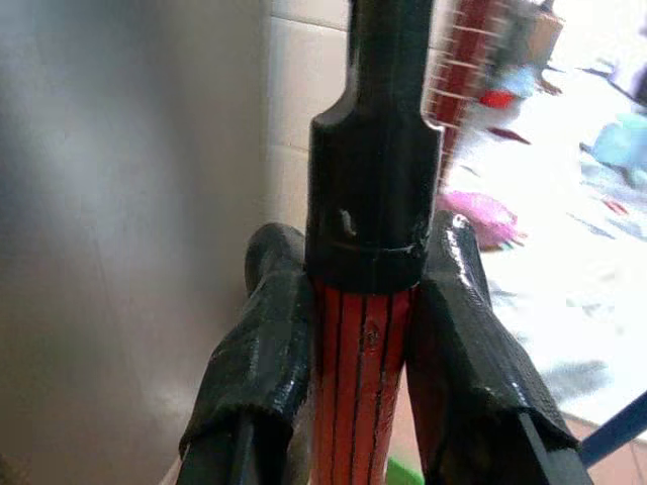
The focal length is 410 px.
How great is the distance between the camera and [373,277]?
0.235 ft

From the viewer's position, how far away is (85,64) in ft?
1.125

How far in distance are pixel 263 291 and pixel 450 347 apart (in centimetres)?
3.3

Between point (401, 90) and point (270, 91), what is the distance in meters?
0.796

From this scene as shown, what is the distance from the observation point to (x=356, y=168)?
0.065 m

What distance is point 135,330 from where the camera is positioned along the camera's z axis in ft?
1.722

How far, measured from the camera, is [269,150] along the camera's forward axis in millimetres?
870

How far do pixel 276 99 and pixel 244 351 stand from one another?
0.803 metres

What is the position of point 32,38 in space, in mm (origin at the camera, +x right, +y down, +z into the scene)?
(-211, -144, 297)

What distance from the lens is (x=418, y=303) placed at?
7.6 centimetres

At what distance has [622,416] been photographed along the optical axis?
1.105ft

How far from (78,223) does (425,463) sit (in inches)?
16.10

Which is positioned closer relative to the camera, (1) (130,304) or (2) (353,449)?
(2) (353,449)

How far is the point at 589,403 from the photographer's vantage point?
1.012 meters

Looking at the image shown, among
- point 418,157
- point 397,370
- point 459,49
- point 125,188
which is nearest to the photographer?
point 418,157

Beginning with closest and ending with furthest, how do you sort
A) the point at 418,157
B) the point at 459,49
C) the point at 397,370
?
the point at 418,157, the point at 397,370, the point at 459,49

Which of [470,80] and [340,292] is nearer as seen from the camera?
[340,292]

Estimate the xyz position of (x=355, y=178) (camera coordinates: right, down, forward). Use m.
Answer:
(0.004, -0.010, 0.065)

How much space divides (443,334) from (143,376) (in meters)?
0.603

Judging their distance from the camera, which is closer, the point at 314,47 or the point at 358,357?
the point at 358,357

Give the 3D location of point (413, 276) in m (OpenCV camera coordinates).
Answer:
(0.016, 0.007, 0.074)

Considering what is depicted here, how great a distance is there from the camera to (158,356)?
0.595m

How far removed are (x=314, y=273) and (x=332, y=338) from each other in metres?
0.014
